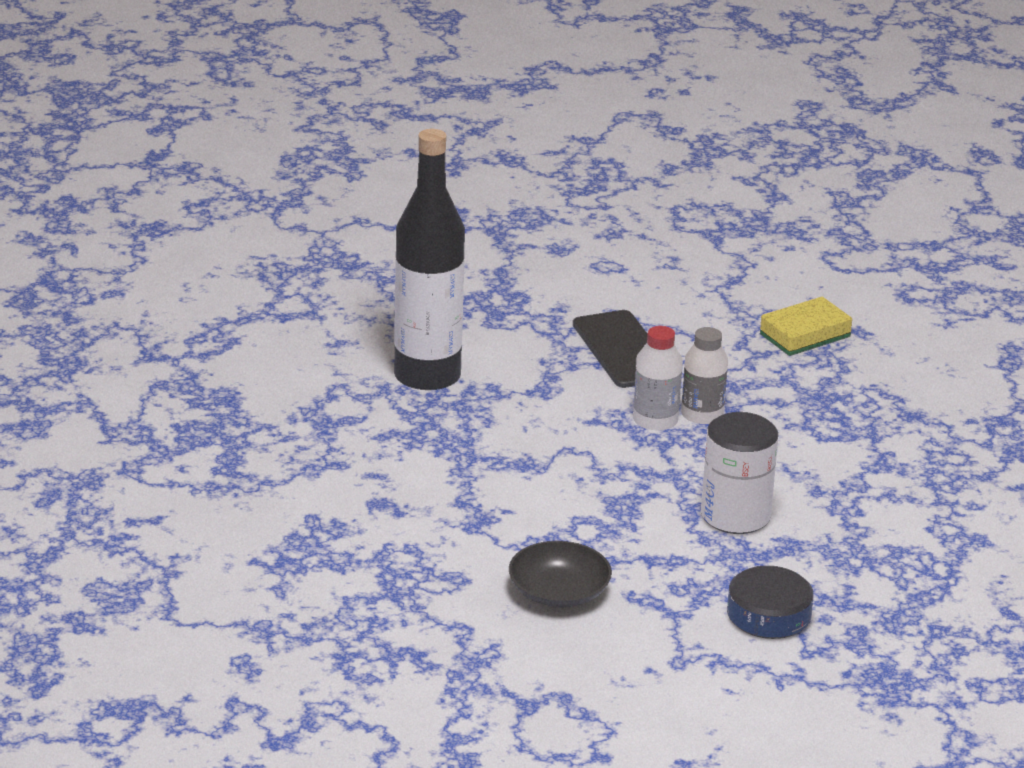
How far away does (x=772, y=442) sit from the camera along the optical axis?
3097 millimetres

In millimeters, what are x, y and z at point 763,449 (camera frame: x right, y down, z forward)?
(259, 67, 3088)

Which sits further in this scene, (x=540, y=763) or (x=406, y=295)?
(x=406, y=295)

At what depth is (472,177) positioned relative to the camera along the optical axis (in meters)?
3.799

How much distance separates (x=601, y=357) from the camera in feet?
11.221

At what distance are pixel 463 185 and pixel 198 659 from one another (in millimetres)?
1026

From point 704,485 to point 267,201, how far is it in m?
0.843

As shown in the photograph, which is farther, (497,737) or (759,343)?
(759,343)

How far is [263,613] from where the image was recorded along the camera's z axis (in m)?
2.997

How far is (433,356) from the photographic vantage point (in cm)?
334.1

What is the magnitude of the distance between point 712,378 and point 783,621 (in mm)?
403

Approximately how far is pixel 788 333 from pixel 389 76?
84.3 centimetres

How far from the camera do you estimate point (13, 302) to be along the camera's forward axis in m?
3.498

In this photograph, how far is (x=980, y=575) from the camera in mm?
3093

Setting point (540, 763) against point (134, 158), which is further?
point (134, 158)

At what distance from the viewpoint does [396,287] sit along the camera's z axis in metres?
3.324

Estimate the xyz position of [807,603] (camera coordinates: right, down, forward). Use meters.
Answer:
(0.294, 0.218, 2.986)
